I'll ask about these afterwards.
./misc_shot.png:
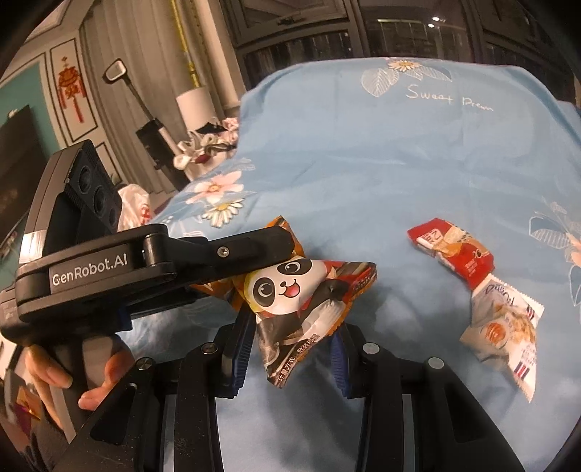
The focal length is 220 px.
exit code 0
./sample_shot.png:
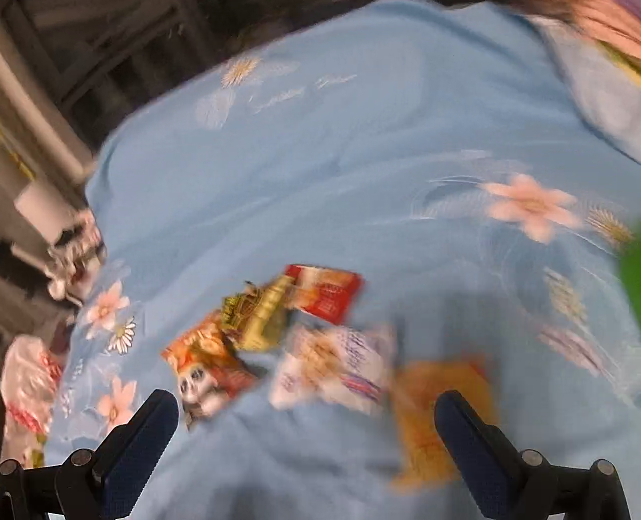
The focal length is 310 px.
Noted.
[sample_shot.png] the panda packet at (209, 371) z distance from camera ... 22.5 centimetres
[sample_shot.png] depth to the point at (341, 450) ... 18.4 centimetres
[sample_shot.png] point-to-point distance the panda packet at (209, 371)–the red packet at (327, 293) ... 11.8 centimetres
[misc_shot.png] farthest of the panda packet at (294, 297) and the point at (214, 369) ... The panda packet at (294, 297)
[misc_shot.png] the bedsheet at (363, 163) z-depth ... 30.7 centimetres
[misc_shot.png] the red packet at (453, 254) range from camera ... 14.1 centimetres
